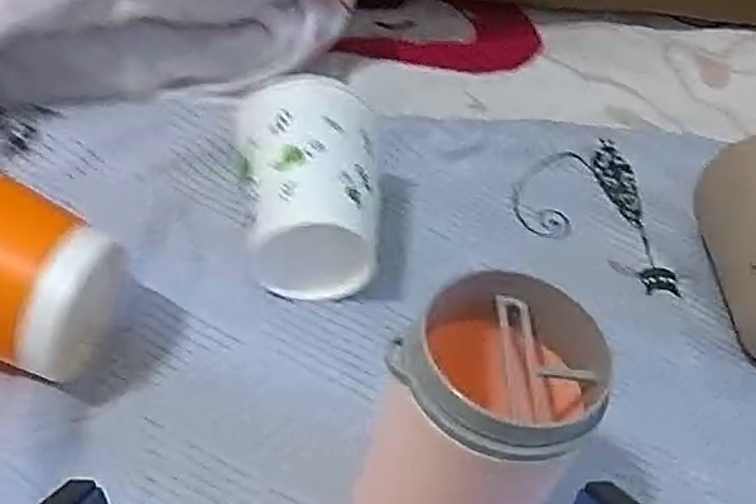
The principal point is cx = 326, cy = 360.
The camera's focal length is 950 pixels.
- Roughly where is the white patterned paper cup relative to the camera, in inches? Use x right, y down, z forward for the axes and give x, y, z.
= [-0.3, -1.5, 15.3]
